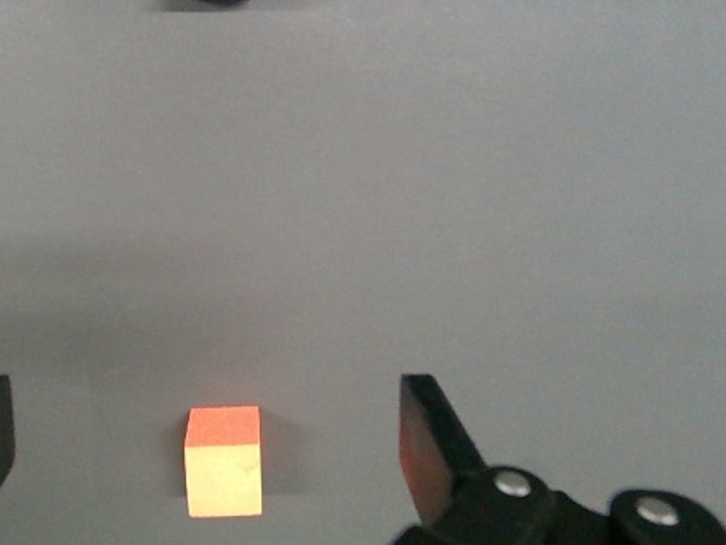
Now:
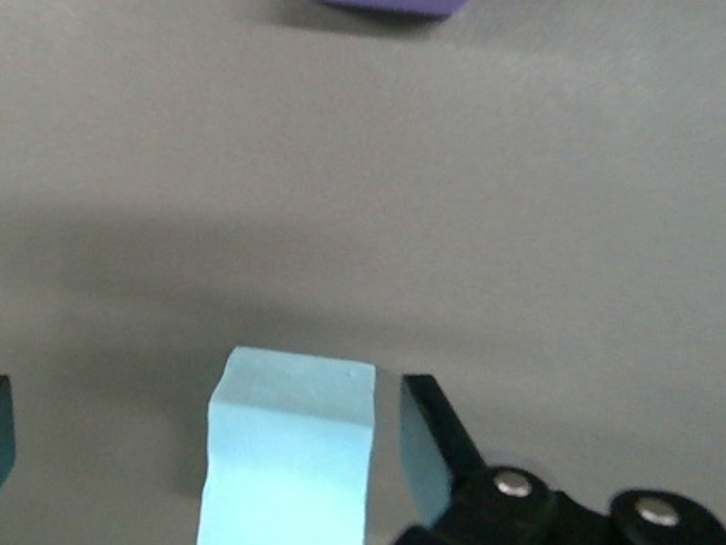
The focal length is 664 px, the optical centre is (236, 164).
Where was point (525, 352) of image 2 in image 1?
[315, 163]
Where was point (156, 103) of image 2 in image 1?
[105, 62]
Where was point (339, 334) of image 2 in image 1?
[221, 170]
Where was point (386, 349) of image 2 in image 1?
[247, 173]
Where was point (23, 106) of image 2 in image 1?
[29, 74]
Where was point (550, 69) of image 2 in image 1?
[305, 17]
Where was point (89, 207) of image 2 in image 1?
[76, 125]
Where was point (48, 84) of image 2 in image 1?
[42, 60]
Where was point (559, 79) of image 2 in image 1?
[310, 22]
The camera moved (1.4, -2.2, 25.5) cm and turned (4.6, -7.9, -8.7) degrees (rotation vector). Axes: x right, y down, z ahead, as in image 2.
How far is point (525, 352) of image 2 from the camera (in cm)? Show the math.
In image 1: (315, 163)
Lens distortion: small
With the camera's turn undone = (315, 163) rotated by (-4.6, 7.9, 8.7) degrees = (405, 236)
Shift in x = 405 − 525 = -120 px
Pixels from centre = 405 − 236 = 169 px
Depth = (focal length × move right − pixels from centre × move ahead) / shift = (664 × 1.4 − 169 × 25.5) / (-120) = (929.6 − 4309.5) / (-120) = -3379.9 / (-120) = 28.2 cm
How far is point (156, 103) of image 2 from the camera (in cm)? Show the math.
In image 1: (105, 62)
Lens distortion: small
With the camera's turn undone = (105, 62) rotated by (-4.6, 7.9, 8.7) degrees = (211, 106)
Shift in x = 211 − 156 = 55 px
Pixels from centre = 211 − 236 = -25 px
Depth = (focal length × move right − pixels from centre × move ahead) / shift = (664 × 1.4 − (-25) × 25.5) / 55 = (929.6 − (-637.5)) / 55 = 1567.1 / 55 = 28.5 cm
